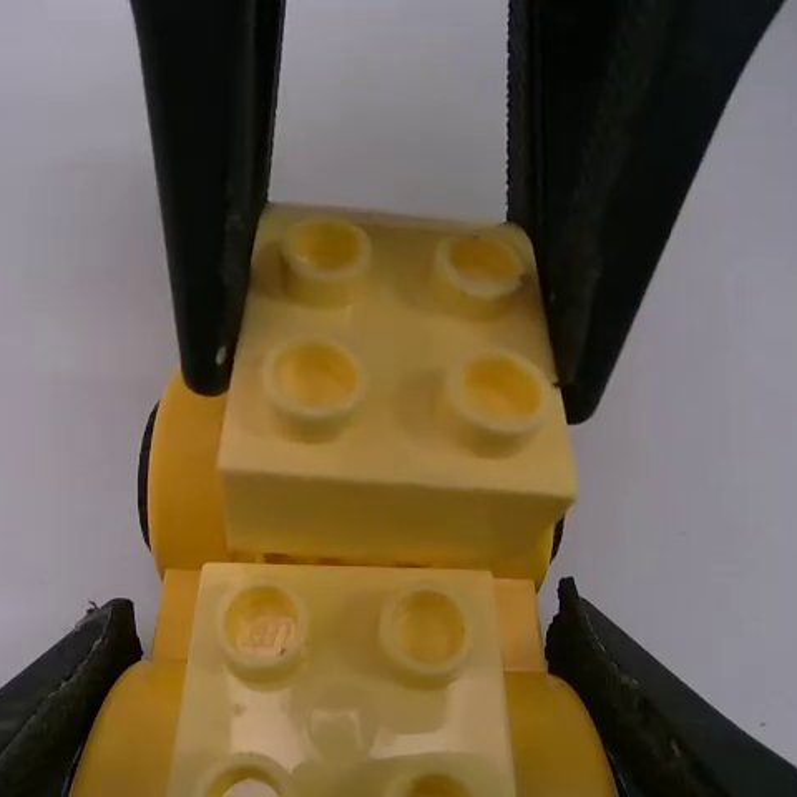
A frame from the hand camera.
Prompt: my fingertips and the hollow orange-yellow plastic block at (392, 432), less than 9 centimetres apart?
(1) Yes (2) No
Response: 1

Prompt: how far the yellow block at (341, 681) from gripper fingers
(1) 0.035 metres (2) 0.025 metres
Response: 1

